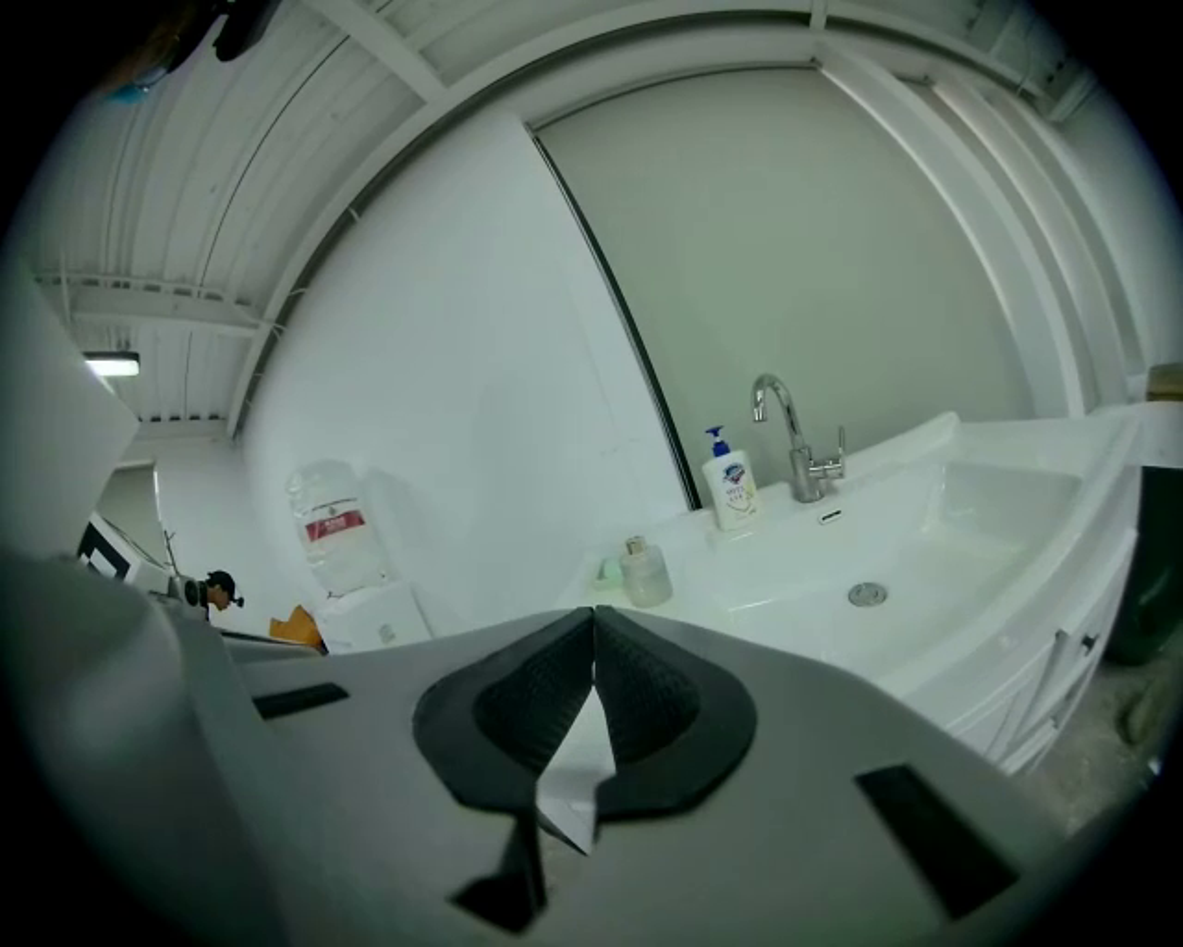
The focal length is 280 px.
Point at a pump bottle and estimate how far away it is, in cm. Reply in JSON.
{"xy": [731, 481], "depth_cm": 48.8}
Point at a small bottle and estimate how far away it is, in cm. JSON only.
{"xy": [644, 574], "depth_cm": 37.6}
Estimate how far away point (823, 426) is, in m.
0.619
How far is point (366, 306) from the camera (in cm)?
86.8
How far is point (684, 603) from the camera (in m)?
0.371
